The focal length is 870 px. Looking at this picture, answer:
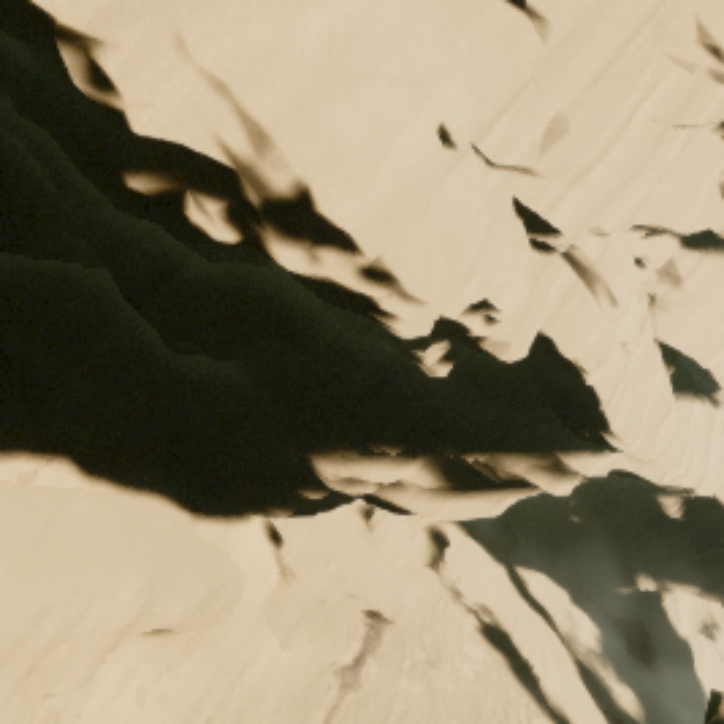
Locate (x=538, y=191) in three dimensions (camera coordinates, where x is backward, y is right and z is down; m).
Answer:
(-14.03, 2.84, -2.55)

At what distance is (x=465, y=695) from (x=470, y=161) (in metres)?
24.5

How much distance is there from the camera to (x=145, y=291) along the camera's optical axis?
15.7 metres

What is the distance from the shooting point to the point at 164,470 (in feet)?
89.8

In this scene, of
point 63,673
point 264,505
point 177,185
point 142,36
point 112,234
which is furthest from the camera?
point 264,505

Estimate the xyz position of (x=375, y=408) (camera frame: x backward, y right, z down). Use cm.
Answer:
(-2080, 42, 123)

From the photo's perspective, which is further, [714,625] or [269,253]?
[714,625]

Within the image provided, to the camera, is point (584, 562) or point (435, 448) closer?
point (435, 448)

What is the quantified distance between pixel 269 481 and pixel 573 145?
15.6m

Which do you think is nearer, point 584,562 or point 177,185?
point 177,185

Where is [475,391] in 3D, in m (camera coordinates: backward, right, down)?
(-19.81, 2.68, 0.80)

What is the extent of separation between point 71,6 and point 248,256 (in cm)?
391

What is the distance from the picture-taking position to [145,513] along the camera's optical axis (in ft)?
85.3

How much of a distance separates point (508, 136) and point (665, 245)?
756 cm

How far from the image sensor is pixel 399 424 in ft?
70.1

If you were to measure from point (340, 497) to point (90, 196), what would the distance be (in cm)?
1760

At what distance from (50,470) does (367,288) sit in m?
17.1

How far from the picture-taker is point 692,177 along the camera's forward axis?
1727 cm

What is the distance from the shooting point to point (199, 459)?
1077 inches

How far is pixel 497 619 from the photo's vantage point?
114 feet

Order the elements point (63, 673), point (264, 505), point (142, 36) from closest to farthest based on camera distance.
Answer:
point (142, 36) < point (63, 673) < point (264, 505)

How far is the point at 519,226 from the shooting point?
1415cm

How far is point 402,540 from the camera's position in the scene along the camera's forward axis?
114ft
